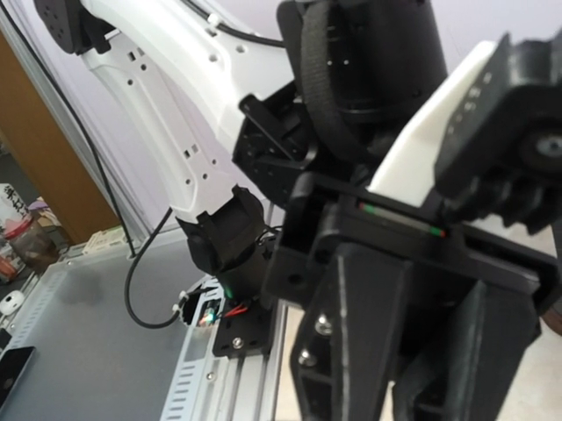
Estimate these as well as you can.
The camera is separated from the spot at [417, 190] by 5.7 in.
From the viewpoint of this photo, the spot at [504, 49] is 3.2 in away.
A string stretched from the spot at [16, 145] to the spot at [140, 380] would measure 48.9 in.
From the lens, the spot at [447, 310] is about 5.4 in away.
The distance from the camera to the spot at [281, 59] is 10.6 in.
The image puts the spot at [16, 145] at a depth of 55.4 in.
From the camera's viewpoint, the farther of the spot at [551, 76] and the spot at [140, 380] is the spot at [140, 380].
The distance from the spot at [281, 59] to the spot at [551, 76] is 8.5 in.
